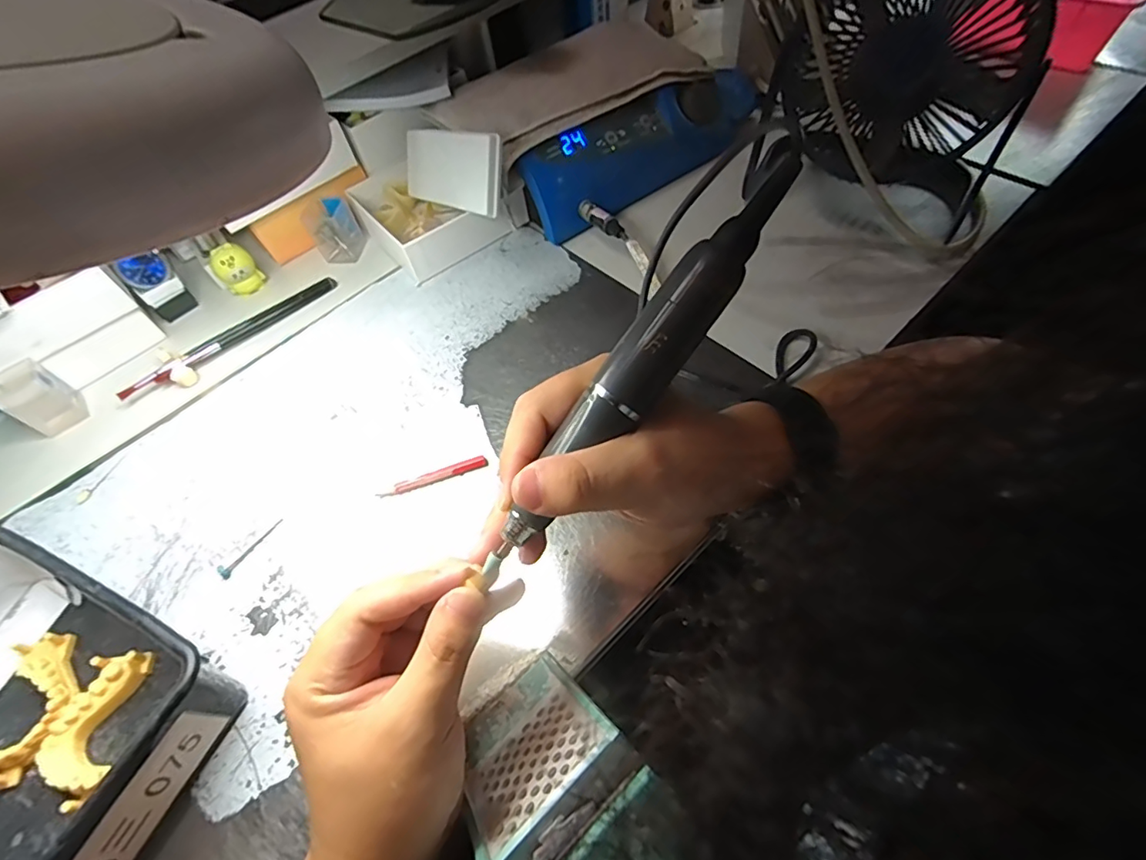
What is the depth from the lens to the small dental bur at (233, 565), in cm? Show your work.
Edge pixels: (279, 518), (221, 579)
Actual size parallel to the image plane ≈ 5.6 cm
Size in pixels = √((279 - 221)² + (579 - 518)²) = 84 px
Focal length ≈ 540 px
Depth = focal length · actual size / size in pixels = 540 · 5.6 / 84 = 36.0 cm
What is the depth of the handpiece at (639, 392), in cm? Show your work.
Edge pixels: (796, 148), (480, 590)
Actual size parallel to the image plane ≈ 22.2 cm
Size in pixels = √((796 - 480)² + (590 - 148)²) = 543 px
Depth = focal length · actual size / size in pixels = 540 · 22.2 / 543 = 22.1 cm
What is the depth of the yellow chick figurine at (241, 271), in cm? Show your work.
Edge pixels: (217, 245), (253, 294)
Actual size parallel to the image plane ≈ 5.5 cm
Size in pixels = √((253 - 217)² + (294 - 245)²) = 61 px
Depth = focal length · actual size / size in pixels = 540 · 5.5 / 61 = 48.7 cm
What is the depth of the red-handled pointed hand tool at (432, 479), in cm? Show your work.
Edge pixels: (377, 496), (487, 459)
Actual size parallel to the image plane ≈ 8.0 cm
Size in pixels = √((487 - 377)² + (496 - 459)²) = 116 px
Depth = focal length · actual size / size in pixels = 540 · 8.0 / 116 = 37.2 cm
